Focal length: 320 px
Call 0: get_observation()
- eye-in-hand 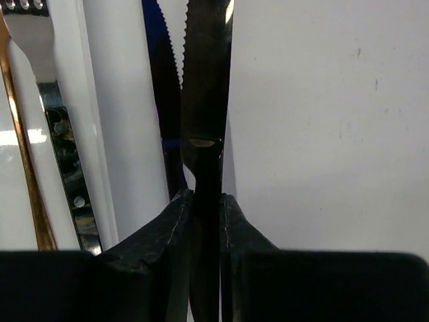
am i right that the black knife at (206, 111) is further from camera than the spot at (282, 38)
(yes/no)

no

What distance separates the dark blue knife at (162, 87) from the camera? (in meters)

Close to 0.221 m.

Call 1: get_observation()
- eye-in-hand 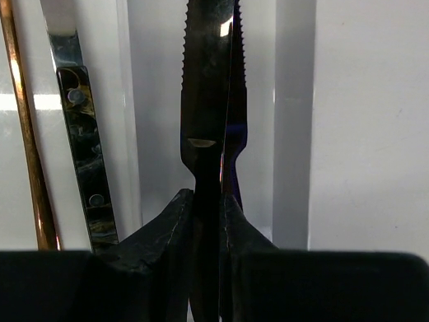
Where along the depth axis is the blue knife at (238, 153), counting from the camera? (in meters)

I'd say 0.152 m.

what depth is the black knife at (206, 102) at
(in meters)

Roughly 0.133 m from the viewpoint.

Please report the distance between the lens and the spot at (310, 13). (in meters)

0.177 m.

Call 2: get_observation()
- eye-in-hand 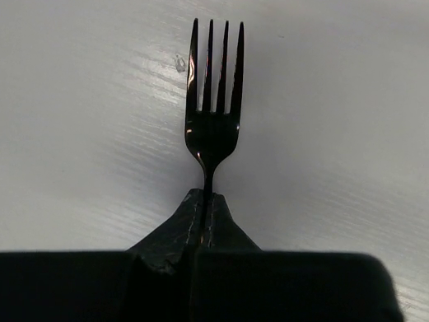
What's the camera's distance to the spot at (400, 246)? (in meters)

Roughly 0.156 m.

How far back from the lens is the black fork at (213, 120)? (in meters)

0.137 m from the camera.

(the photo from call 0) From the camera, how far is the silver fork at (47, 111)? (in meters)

0.188 m, roughly.

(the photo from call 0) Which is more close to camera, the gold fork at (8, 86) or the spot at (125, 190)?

It's the gold fork at (8, 86).

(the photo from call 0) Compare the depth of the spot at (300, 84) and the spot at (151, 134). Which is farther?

The spot at (300, 84) is more distant.

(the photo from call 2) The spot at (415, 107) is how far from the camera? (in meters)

About 0.140 m.

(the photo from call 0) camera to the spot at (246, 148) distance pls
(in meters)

0.257 m from the camera.

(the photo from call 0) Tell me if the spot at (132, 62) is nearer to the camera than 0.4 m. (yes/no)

yes

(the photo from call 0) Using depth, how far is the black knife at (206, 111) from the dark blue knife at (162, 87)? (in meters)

Around 0.096 m, point to point.

